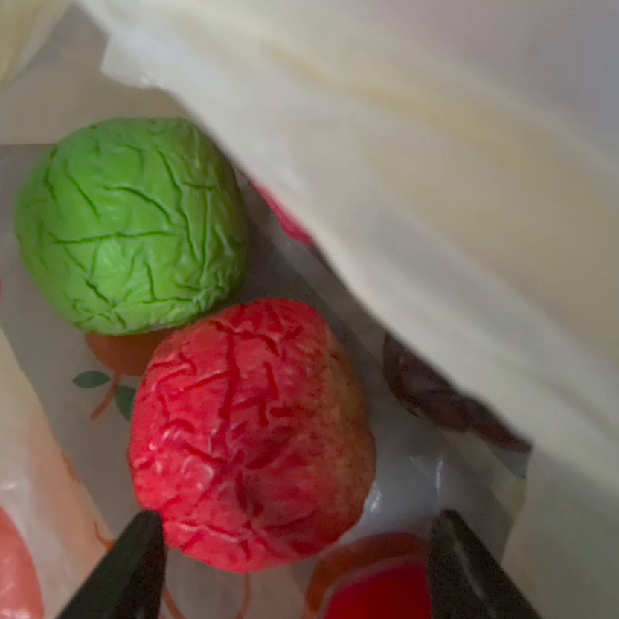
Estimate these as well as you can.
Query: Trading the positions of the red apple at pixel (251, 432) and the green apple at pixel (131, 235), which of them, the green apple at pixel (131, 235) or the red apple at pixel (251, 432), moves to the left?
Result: the red apple
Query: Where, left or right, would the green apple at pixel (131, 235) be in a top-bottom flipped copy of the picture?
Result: left
